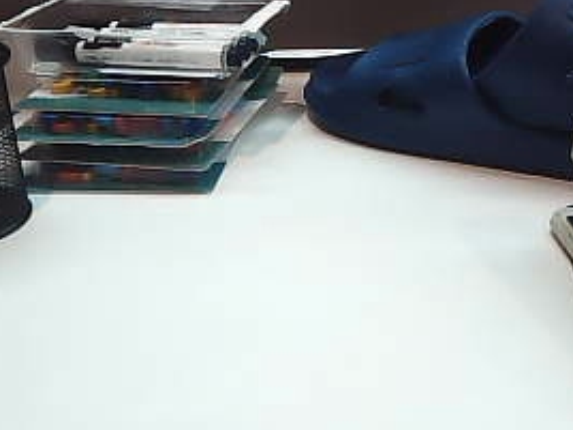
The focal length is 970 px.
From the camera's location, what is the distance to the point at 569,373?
404mm

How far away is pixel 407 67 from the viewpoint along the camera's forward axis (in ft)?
2.036

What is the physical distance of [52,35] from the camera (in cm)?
64.4

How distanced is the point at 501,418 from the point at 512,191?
0.215m

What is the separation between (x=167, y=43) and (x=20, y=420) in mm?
310

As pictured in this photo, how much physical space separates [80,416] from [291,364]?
91 mm

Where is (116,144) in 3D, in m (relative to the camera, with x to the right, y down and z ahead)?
(-0.105, -0.044, 0.605)

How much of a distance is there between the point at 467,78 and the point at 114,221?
0.745 ft

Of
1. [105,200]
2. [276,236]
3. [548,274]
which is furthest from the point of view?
[105,200]

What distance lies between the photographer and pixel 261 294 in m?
0.478

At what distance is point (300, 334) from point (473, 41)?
0.260 metres

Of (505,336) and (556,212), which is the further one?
(556,212)

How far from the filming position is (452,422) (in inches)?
14.93

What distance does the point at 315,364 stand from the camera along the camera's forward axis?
420mm

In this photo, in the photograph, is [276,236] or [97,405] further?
[276,236]

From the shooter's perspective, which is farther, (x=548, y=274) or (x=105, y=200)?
(x=105, y=200)

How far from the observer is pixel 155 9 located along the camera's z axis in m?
0.694

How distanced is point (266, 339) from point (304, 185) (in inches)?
6.80

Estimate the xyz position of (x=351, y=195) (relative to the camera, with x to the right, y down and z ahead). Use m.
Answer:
(0.039, -0.011, 0.574)

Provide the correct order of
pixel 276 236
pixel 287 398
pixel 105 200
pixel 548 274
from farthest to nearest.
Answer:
pixel 105 200
pixel 276 236
pixel 548 274
pixel 287 398

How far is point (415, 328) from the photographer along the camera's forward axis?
0.442m

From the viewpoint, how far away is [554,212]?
1.774 feet

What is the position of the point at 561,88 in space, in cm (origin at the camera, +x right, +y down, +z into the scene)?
(15.7, -7.2, 55.3)
